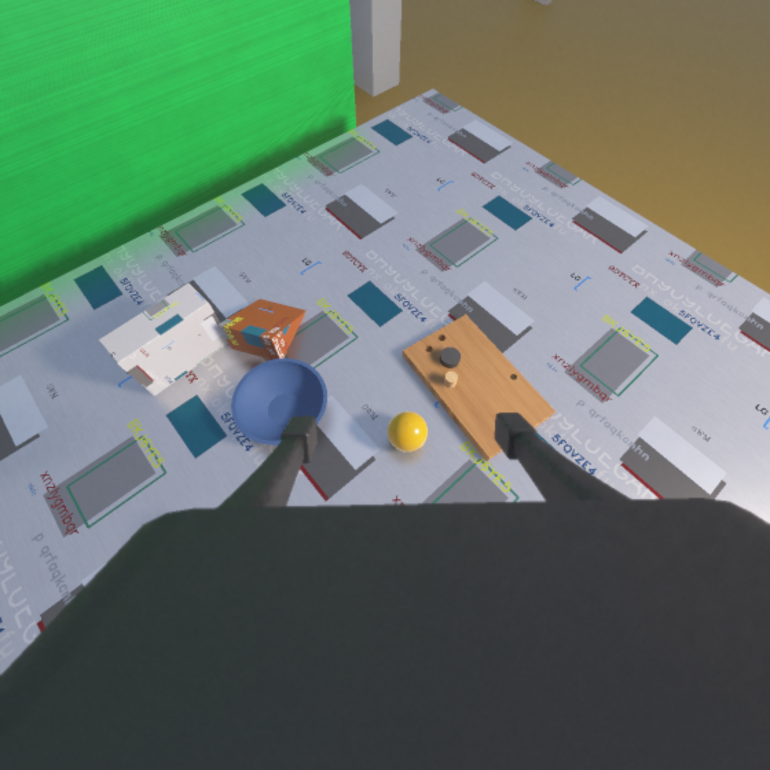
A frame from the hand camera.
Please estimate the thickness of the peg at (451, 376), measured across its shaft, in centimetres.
1.2 centimeters
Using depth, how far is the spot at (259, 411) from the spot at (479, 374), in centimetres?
20.7 centimeters
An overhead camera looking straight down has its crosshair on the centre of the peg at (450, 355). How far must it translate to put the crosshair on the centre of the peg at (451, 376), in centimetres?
2.5 centimeters
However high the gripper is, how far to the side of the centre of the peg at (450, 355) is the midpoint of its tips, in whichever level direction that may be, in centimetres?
15.3 centimeters
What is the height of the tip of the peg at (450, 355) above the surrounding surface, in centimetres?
0.8 centimeters
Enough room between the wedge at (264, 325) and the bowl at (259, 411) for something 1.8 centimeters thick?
no
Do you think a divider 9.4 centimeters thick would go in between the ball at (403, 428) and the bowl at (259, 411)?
no
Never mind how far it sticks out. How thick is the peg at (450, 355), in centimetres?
1.9 centimeters
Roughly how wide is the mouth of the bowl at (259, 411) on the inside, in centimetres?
7.7 centimeters
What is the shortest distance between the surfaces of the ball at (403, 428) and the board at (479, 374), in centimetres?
3.0 centimeters
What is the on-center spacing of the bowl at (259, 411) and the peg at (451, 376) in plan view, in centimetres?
15.5 centimeters
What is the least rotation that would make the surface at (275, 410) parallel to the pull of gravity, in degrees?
89 deg
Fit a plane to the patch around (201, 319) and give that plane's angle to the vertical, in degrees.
0 deg
